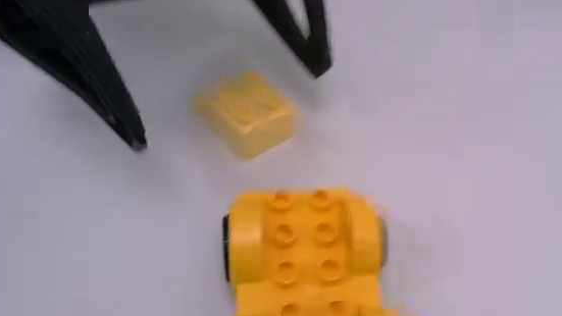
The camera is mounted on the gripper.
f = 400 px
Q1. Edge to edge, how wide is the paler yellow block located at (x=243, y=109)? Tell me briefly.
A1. The paler yellow block located at (x=243, y=109) is roughly 4.0 centimeters across.

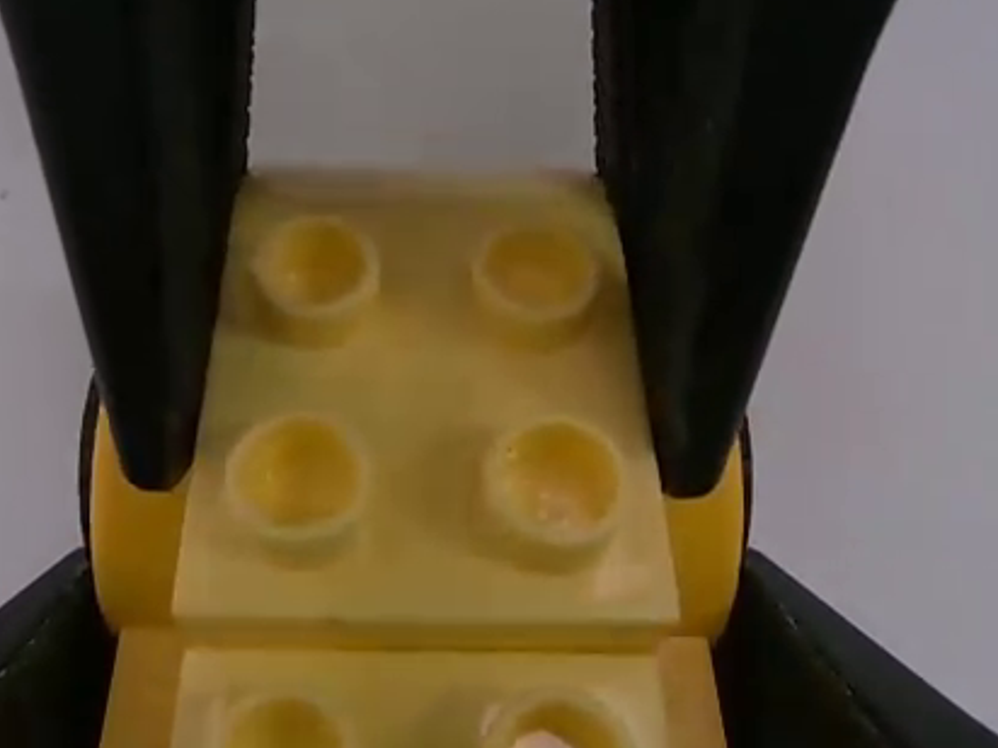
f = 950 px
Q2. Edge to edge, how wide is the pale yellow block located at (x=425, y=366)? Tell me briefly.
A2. The pale yellow block located at (x=425, y=366) is roughly 3.2 centimeters across.

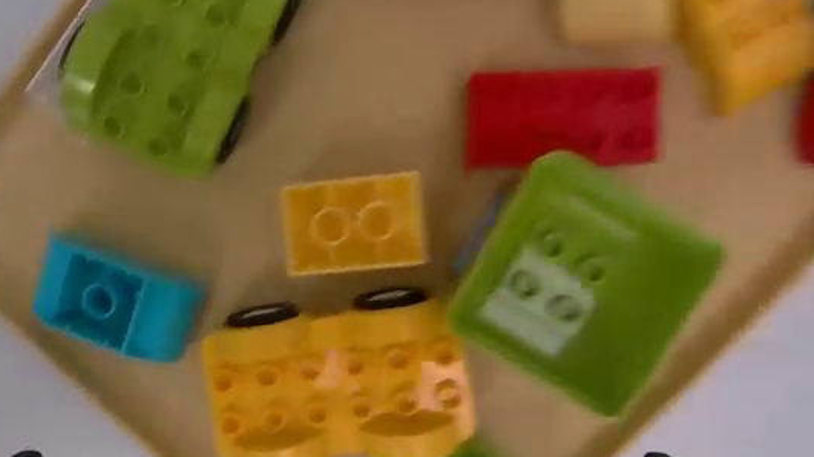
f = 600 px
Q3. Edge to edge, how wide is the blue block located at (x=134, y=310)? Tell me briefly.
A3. The blue block located at (x=134, y=310) is roughly 3.4 centimeters across.

